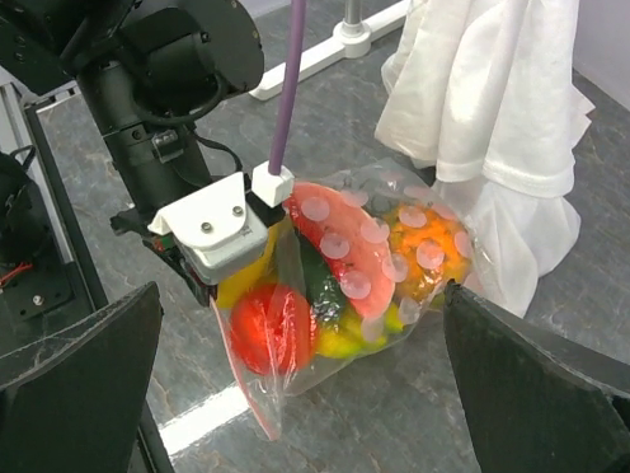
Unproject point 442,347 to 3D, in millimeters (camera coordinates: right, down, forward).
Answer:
(131, 114, 513)

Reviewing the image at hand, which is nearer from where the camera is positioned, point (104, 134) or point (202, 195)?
point (202, 195)

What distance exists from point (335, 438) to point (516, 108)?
337 millimetres

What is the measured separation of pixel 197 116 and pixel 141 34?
54mm

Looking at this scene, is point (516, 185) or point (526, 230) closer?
point (516, 185)

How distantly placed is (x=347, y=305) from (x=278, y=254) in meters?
0.07

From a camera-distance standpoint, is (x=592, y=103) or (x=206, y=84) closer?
(x=206, y=84)

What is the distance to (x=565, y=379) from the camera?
0.265 feet

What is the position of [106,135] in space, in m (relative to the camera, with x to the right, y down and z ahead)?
(-0.132, -0.064, 0.309)

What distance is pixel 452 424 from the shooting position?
475 millimetres

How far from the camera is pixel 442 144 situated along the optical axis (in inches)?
14.00

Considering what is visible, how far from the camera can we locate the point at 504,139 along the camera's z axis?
30.5 centimetres

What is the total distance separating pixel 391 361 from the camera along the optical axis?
0.51 meters

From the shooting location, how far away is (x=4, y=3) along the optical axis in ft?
0.80

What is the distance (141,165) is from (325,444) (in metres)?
0.31

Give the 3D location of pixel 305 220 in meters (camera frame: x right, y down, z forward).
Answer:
(-0.009, -0.015, 0.454)

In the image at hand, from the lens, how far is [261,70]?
11.74 inches

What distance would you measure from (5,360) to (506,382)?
3.86 inches

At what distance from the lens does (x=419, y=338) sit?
51.8 centimetres

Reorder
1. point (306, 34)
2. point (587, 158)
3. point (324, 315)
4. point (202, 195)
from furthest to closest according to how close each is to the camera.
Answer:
point (306, 34) > point (587, 158) > point (324, 315) > point (202, 195)

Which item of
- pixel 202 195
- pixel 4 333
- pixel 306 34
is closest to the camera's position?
pixel 202 195

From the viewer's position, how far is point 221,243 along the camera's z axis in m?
0.26

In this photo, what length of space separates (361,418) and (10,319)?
39.6 centimetres
